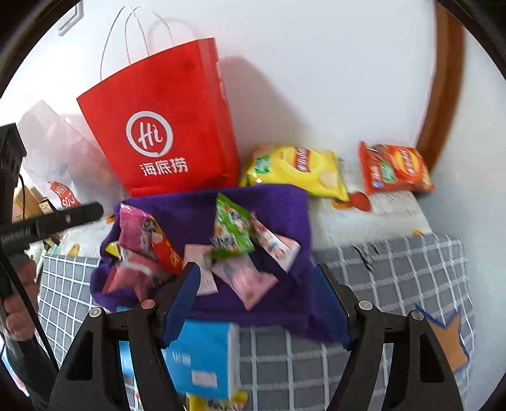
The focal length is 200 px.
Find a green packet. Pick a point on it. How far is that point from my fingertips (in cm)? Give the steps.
Where the fingertips would meet: pixel (258, 268), depth ≈ 12.9 cm
Green packet: pixel (231, 227), depth ≈ 22.8 cm
Forward = object depth - fingertip depth = 22.8 - 12.9 = 9.9 cm
Right of the fingertips ≈ -3.1 cm
Down from the fingertips ≈ -2.1 cm
Distance = sqrt(forward^2 + right^2 + down^2) = sqrt(9.9^2 + (-3.1)^2 + (-2.1)^2) = 10.6 cm
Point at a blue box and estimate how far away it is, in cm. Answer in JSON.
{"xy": [202, 357], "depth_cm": 14.5}
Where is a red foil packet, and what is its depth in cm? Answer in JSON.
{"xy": [166, 253], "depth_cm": 24.1}
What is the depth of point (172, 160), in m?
0.285
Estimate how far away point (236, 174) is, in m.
0.350
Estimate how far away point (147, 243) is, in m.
0.248
